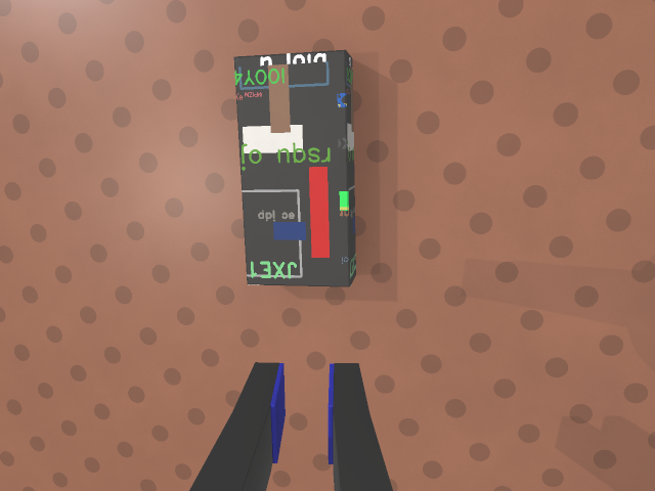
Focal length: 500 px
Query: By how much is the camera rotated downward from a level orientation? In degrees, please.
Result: 75°
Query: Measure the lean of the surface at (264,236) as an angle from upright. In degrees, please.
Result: 90°
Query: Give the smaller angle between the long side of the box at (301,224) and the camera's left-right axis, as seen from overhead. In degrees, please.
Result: 88°
